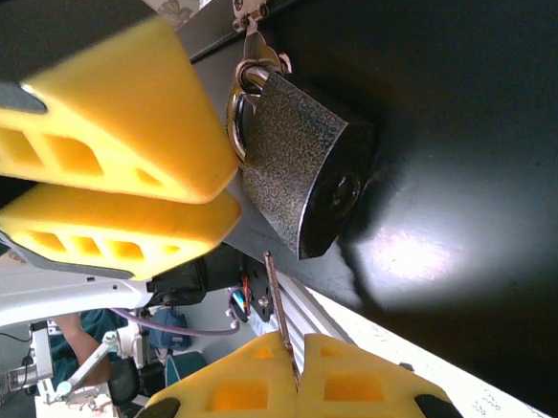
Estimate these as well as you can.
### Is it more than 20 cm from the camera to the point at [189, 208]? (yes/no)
No.

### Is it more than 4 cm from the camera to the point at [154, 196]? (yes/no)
Yes.

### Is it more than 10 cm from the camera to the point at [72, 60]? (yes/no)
No.

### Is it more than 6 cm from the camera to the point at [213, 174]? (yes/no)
Yes.

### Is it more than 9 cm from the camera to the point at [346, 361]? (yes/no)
No.

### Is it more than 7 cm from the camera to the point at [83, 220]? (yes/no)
Yes.

